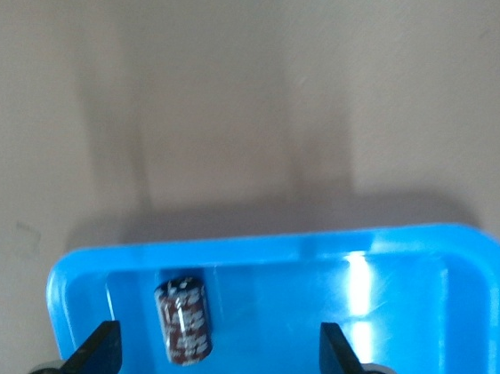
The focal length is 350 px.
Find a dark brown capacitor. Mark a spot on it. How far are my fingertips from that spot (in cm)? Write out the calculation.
Where the fingertips would meet: at (220, 341), depth ≈ 16.4 cm
Dark brown capacitor: at (184, 319), depth ≈ 20.4 cm
Ahead = object depth - fingertip depth = 20.4 - 16.4 = 4.0 cm
Right of the fingertips ≈ -2.4 cm
Down from the fingertips ≈ 0.2 cm
Distance = √(ahead² + right² + down²) = √(4.0² + (-2.4)² + 0.2²) = 4.7 cm
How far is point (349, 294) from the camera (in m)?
0.208
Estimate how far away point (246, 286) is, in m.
0.219
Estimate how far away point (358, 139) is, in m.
0.190
